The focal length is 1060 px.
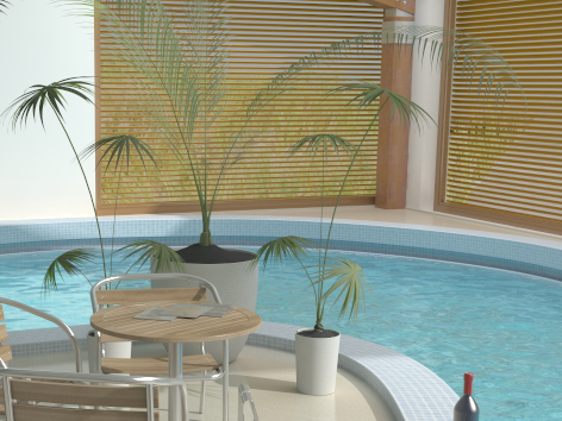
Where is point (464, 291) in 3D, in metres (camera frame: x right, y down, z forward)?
(1.73, 0.78, 10.15)

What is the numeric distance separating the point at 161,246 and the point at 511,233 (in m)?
7.55

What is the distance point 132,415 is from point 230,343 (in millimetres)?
2753

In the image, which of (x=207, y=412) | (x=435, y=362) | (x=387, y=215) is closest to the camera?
(x=207, y=412)

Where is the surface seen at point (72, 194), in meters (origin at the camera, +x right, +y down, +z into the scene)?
(-2.56, -0.20, 12.82)

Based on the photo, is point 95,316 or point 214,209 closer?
point 95,316

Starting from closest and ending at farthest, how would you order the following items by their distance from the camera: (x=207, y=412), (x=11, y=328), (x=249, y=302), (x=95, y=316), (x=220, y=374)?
1. (x=95, y=316)
2. (x=220, y=374)
3. (x=207, y=412)
4. (x=249, y=302)
5. (x=11, y=328)

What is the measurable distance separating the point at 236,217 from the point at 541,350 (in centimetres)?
547

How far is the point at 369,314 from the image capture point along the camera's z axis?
356 inches

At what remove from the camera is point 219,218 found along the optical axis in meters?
12.6

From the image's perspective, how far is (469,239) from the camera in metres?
11.6

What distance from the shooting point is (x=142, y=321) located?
420 cm

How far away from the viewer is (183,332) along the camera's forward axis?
404cm

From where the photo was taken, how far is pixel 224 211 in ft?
45.8

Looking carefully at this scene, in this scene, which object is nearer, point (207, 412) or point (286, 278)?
point (207, 412)

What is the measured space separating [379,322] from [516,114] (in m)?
5.42

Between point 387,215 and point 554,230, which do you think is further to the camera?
point 387,215

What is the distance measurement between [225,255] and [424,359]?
2.08 metres

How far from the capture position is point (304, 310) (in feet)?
29.9

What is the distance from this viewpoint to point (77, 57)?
12.7 meters

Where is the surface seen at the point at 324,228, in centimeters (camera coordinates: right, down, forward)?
(50, 22, 1249)

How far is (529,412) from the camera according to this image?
642cm

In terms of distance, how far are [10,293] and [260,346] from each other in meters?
3.65
